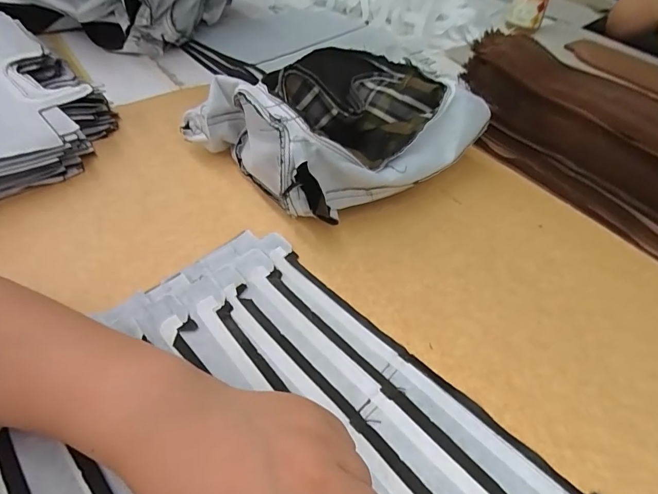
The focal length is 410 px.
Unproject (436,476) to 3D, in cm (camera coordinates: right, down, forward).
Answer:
(6.5, 13.9, 24.7)

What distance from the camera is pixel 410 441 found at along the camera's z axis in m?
0.260

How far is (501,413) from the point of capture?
278 mm

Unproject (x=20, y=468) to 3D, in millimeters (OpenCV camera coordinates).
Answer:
(-171, 123, 225)

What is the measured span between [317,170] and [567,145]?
0.278m

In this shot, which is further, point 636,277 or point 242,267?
point 636,277

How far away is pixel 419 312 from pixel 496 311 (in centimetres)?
6.7

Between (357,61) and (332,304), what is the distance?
31.5 cm

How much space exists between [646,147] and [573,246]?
0.106m

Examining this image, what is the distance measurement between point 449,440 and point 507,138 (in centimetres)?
34.7

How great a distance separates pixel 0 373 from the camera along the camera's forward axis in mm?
209

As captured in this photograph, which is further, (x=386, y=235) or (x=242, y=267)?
(x=386, y=235)

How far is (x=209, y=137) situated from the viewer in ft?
1.349

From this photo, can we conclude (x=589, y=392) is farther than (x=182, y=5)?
No

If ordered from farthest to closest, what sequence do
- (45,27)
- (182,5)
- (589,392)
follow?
(45,27), (182,5), (589,392)

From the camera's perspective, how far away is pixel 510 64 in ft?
1.438

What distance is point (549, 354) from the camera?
0.313m

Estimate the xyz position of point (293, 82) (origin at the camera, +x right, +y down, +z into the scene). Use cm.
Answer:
(-3.3, -15.3, 37.8)

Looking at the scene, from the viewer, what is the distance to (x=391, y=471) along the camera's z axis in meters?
0.247

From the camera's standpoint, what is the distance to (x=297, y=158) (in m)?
0.307

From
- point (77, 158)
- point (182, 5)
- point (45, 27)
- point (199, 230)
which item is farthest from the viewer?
point (45, 27)

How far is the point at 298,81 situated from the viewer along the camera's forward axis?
1.245ft

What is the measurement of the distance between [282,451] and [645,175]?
403mm
